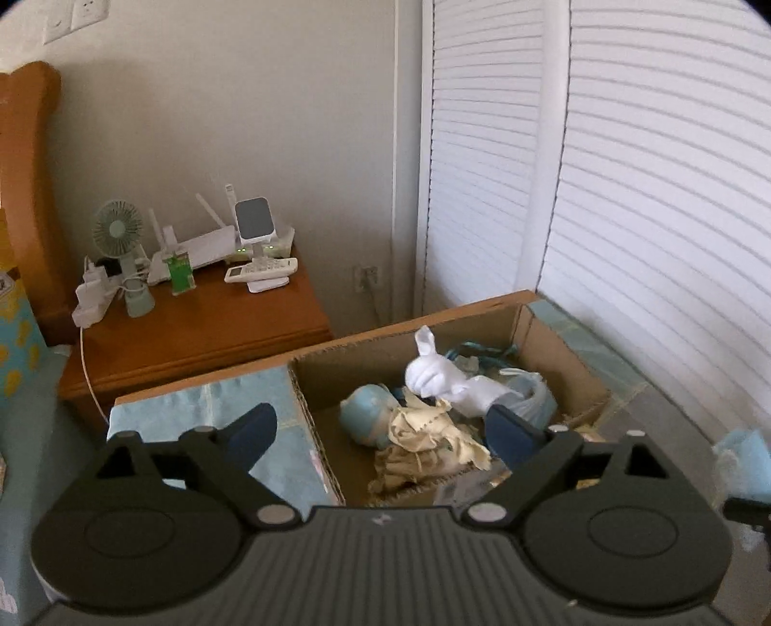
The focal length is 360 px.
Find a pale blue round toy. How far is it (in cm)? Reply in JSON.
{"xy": [364, 417], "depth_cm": 25.0}
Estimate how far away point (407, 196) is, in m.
0.883
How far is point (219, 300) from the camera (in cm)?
57.9
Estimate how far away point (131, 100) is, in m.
0.509
